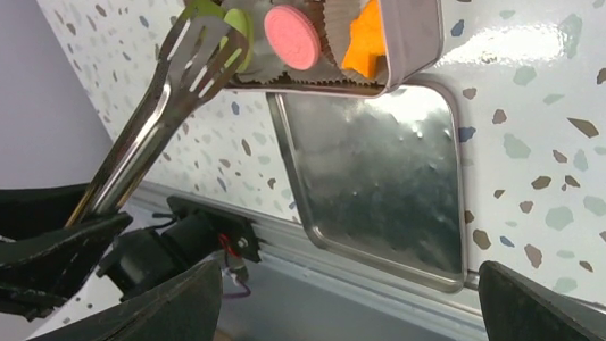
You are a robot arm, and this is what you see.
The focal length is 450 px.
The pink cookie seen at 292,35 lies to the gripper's left.
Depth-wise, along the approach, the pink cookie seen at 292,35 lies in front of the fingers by 0.200 m.
